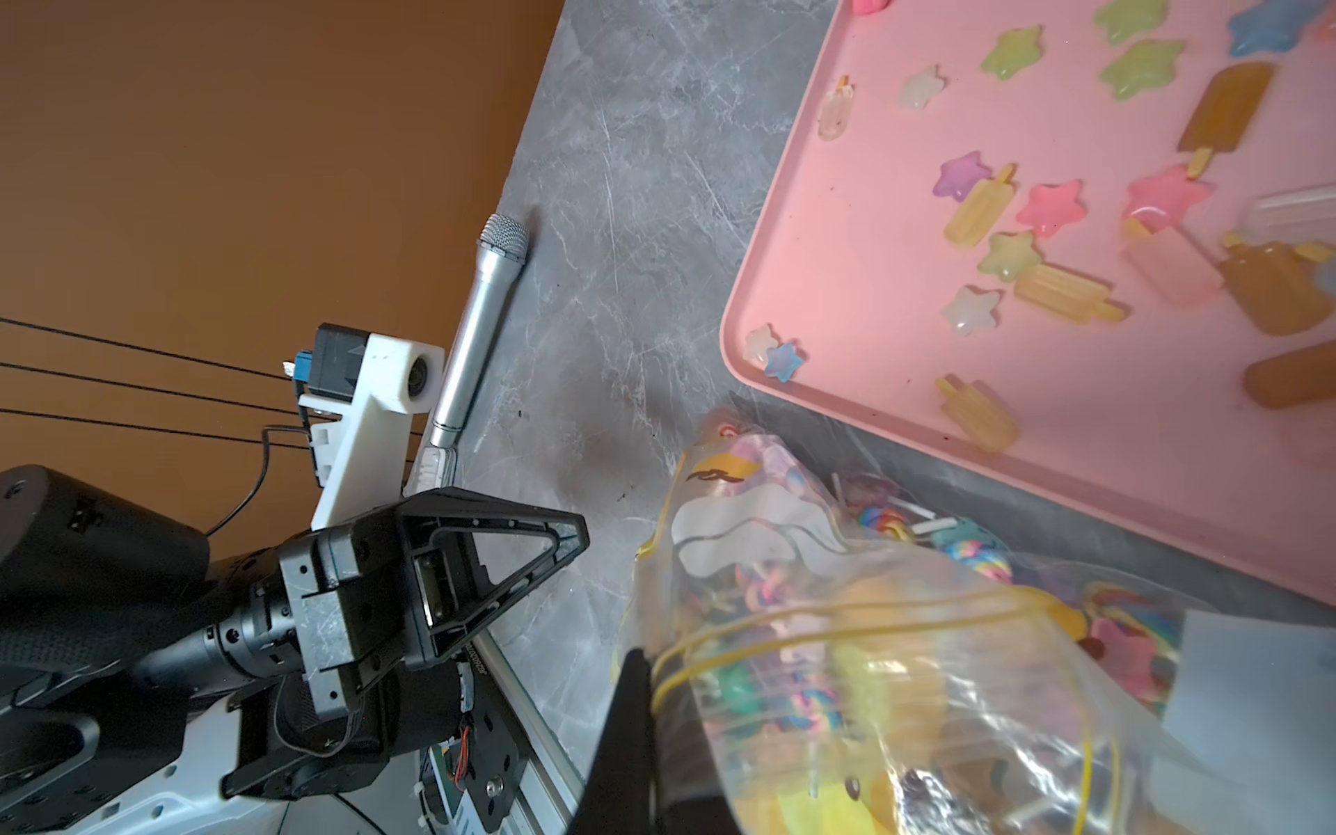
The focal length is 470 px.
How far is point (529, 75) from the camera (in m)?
0.573
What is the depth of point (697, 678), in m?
0.138
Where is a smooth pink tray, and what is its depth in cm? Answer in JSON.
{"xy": [1148, 444], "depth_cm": 16.2}
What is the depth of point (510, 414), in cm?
45.2
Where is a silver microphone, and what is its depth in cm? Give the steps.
Location: (503, 245)
Opposite edges: (448, 447), (510, 218)
Apparent size = sqrt((510 - 448)**2 + (447 - 218)**2) = 237 px
Real size ~ 23.2 cm
Distance from the camera = focal length * real size / apparent size = 470 * 23.2 / 237 = 46.0 cm
